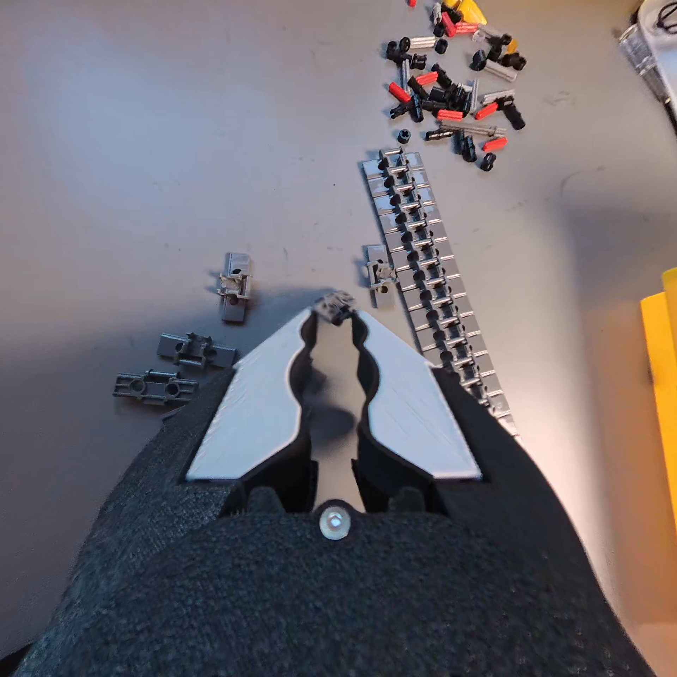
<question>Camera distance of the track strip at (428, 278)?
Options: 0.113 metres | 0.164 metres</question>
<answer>0.164 metres</answer>
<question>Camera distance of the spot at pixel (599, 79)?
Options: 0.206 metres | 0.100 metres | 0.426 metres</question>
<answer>0.206 metres</answer>
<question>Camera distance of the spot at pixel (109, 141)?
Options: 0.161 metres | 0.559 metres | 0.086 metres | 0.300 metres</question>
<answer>0.161 metres</answer>
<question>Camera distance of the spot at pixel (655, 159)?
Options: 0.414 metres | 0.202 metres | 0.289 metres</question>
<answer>0.202 metres</answer>
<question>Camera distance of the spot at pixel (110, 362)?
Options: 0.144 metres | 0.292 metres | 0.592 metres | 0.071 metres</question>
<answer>0.144 metres</answer>
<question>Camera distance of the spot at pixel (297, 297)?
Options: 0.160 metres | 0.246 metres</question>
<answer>0.160 metres</answer>
